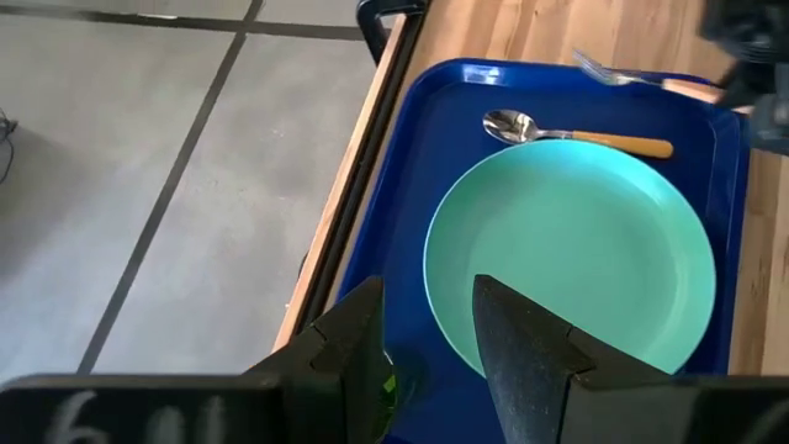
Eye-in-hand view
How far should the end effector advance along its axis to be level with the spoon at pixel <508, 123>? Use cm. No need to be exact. 38 centimetres more.
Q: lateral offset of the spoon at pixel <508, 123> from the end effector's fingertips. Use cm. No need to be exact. My estimate is 12 centimetres to the right.
